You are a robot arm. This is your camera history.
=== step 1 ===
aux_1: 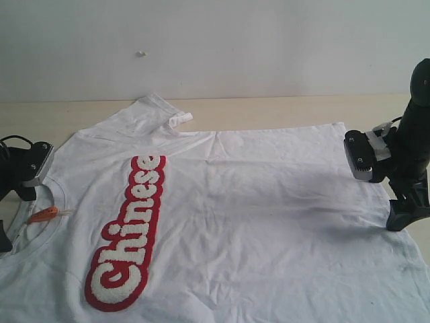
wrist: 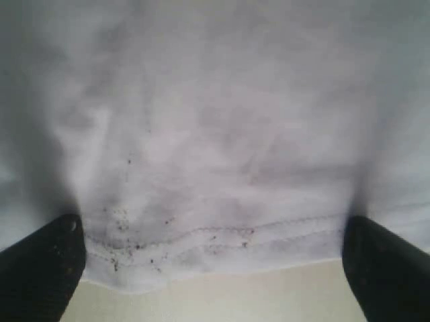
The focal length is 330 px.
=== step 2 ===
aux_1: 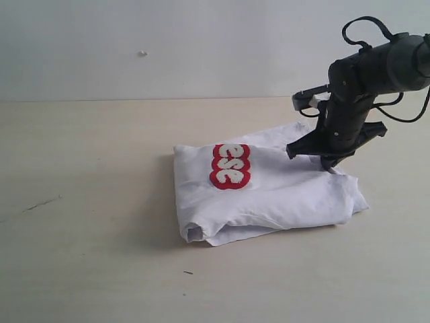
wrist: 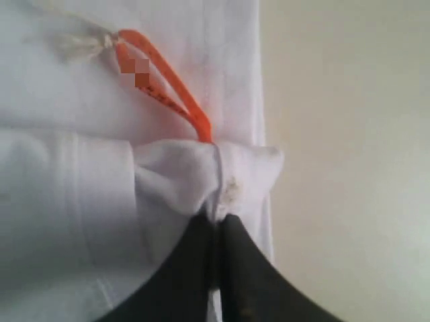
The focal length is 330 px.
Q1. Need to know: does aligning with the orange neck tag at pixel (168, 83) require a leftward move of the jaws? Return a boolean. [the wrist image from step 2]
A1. True

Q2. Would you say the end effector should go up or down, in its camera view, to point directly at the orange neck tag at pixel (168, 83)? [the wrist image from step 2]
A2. up

